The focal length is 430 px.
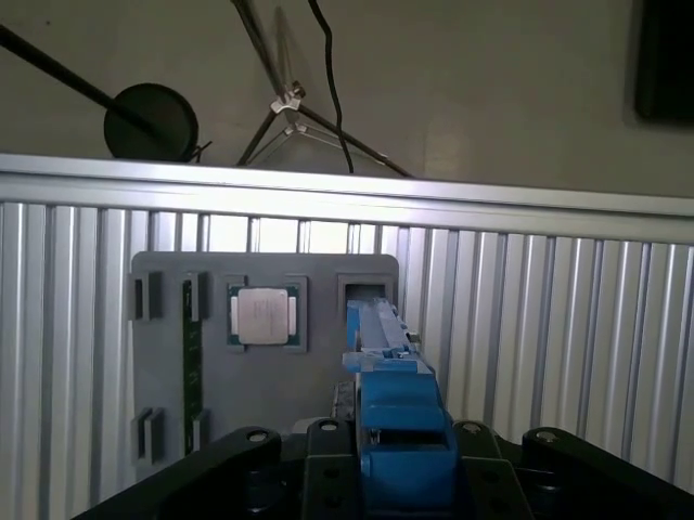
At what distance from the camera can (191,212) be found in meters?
0.336

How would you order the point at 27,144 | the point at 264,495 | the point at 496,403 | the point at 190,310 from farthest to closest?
the point at 27,144
the point at 496,403
the point at 190,310
the point at 264,495

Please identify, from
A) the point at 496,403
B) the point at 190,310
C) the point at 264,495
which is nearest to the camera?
the point at 264,495

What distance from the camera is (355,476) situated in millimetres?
92

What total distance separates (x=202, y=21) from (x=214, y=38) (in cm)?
5.5

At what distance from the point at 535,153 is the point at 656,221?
913 mm

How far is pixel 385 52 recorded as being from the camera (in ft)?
3.792

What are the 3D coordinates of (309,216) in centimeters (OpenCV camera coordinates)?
(-2.9, -3.9, 33.8)

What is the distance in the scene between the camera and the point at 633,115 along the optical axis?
1.192m

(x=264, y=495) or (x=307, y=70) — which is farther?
(x=307, y=70)

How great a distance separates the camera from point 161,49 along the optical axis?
3.683 feet

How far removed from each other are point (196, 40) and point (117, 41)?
20.7 cm

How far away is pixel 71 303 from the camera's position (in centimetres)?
33.1

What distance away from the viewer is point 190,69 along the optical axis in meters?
1.126

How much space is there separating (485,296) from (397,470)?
26.9 centimetres

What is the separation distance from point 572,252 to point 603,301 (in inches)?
1.90

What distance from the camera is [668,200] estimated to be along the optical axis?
353mm

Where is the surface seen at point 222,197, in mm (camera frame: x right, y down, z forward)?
(-97, -53, 335)

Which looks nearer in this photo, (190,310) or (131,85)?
(190,310)

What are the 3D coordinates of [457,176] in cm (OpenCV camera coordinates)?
(30.2, -24.6, 117.2)

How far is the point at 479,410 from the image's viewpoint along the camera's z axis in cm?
34.8

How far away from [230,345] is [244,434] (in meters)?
0.224

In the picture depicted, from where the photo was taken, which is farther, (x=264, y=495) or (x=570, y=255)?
(x=570, y=255)
